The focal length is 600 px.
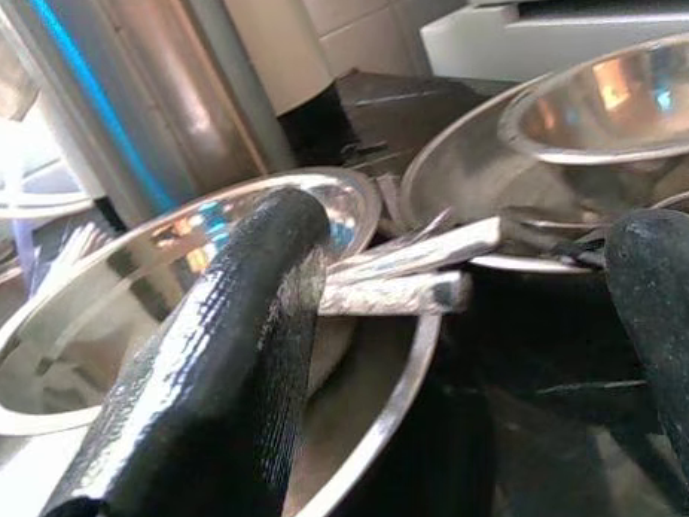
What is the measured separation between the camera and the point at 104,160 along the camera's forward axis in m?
0.344

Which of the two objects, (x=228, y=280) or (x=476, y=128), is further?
(x=476, y=128)

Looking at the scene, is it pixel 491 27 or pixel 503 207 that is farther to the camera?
pixel 491 27

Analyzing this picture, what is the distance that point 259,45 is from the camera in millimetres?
440

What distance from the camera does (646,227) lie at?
0.272ft

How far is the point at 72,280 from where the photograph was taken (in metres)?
0.239

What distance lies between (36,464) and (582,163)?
21.9cm

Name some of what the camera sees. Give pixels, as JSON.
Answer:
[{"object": "utensil", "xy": [405, 274]}]

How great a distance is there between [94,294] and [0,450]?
62 mm

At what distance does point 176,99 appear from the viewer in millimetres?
330

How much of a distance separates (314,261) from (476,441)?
117mm

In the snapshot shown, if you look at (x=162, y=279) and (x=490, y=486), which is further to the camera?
(x=162, y=279)

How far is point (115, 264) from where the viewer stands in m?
0.248

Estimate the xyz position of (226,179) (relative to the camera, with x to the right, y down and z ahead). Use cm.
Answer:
(-6.9, -4.7, 35.1)

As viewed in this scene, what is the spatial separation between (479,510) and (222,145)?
25.1cm

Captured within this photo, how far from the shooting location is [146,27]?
313 mm

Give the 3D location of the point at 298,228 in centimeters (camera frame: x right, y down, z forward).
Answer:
(-0.6, -0.4, 8.5)

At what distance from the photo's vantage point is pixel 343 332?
190mm
